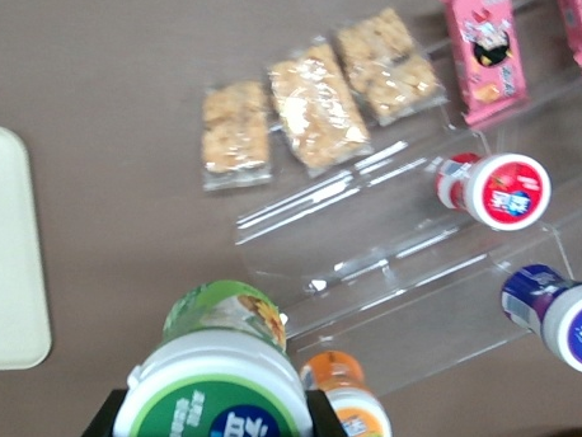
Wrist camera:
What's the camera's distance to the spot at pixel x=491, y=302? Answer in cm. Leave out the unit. 54.9
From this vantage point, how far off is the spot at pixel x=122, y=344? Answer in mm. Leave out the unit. 534
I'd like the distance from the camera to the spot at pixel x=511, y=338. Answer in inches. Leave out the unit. 21.9
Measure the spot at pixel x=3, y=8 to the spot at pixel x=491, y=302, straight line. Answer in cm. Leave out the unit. 59.9
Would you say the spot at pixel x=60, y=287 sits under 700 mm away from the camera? Yes
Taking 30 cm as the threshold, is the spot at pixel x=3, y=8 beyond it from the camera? Yes
